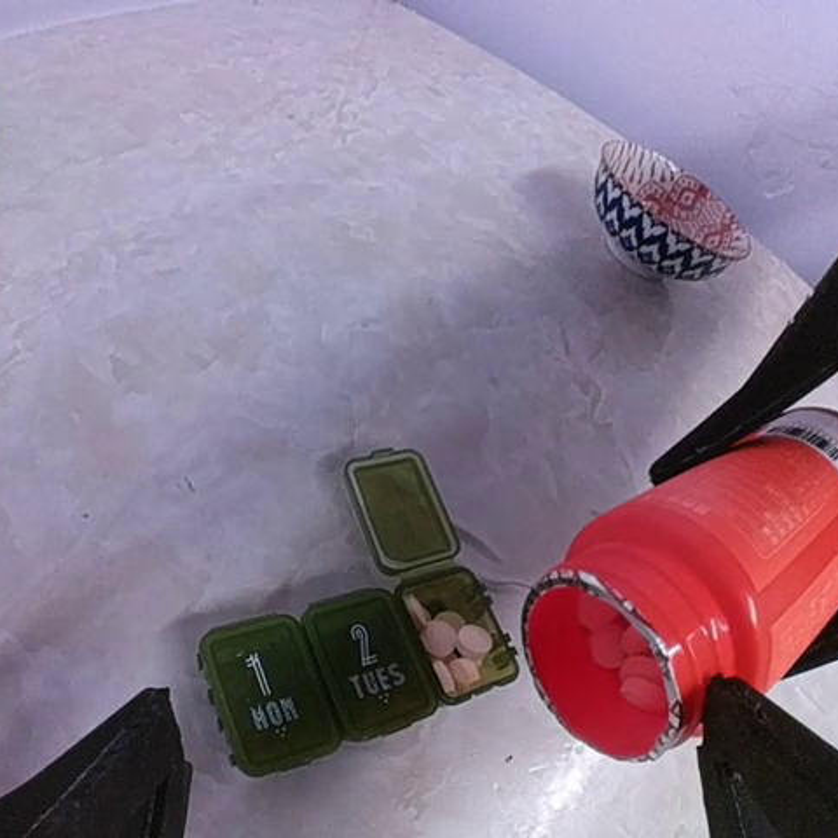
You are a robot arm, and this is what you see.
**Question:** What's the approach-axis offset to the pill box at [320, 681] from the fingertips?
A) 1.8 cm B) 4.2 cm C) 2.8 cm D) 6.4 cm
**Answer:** B

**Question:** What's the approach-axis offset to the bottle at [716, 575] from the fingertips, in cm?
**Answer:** 1.2 cm

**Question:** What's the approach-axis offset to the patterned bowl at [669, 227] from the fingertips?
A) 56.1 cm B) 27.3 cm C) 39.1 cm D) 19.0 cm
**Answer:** B

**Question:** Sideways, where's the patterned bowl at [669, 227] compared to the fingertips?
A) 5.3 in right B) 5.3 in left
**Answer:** A

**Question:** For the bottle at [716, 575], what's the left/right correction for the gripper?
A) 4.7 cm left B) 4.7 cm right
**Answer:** B

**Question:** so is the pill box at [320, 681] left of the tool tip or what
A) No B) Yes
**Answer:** B

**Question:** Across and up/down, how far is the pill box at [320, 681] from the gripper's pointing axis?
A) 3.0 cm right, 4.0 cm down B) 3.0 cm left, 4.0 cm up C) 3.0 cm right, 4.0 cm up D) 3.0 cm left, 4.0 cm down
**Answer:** D

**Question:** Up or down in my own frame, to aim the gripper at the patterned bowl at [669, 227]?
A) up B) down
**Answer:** A

